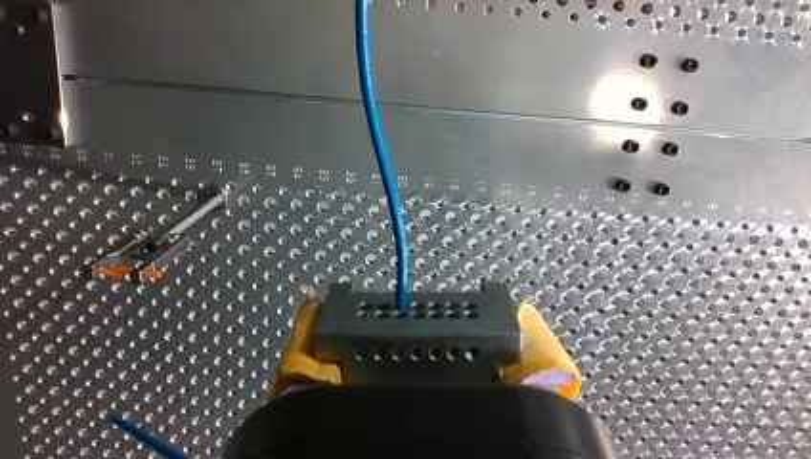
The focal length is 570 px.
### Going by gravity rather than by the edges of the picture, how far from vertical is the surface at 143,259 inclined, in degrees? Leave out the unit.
2

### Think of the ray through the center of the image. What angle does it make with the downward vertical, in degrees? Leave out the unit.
17

